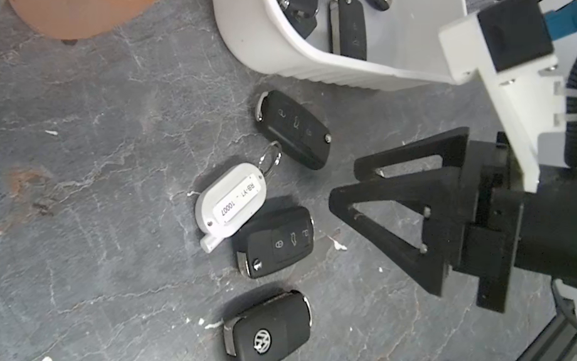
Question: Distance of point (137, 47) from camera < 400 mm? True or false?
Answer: True.

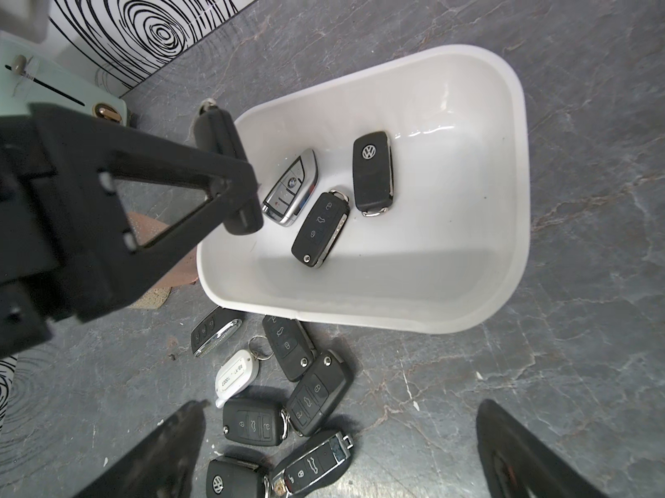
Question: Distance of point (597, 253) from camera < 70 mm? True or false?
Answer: False.

